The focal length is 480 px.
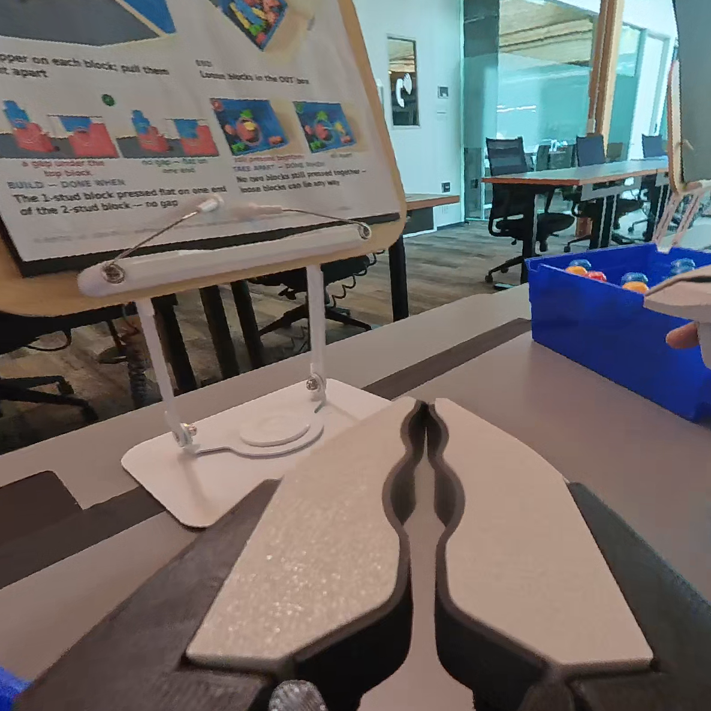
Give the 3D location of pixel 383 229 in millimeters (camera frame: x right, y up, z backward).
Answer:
(32, 107, -461)

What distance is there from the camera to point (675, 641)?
5.4cm

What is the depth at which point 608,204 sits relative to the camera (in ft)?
12.78

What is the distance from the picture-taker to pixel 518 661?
0.06m

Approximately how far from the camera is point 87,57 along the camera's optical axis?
349 mm

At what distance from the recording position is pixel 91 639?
0.215ft

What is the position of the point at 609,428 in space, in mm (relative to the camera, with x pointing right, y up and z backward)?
(232, -67, -402)

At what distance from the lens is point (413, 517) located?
1.066 feet

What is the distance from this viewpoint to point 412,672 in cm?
21.4

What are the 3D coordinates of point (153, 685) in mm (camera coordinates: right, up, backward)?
(-25, -41, -58)

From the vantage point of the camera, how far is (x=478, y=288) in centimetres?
377.3

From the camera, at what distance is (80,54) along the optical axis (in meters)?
0.35
